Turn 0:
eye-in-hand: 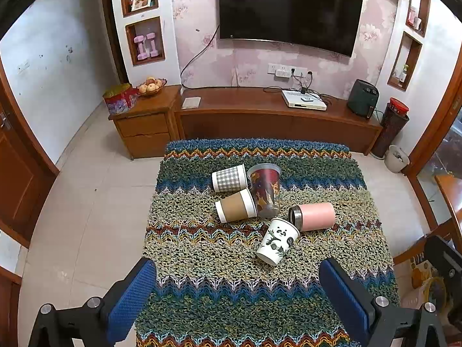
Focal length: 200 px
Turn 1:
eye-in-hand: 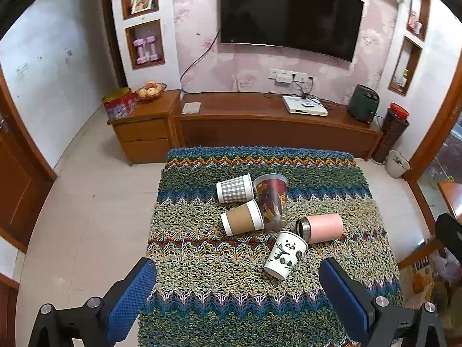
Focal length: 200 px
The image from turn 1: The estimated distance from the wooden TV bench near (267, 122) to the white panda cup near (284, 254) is 117.2 cm.
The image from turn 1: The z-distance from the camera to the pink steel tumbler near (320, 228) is 40.9 cm.
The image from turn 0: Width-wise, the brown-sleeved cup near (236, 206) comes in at 8.2 cm.
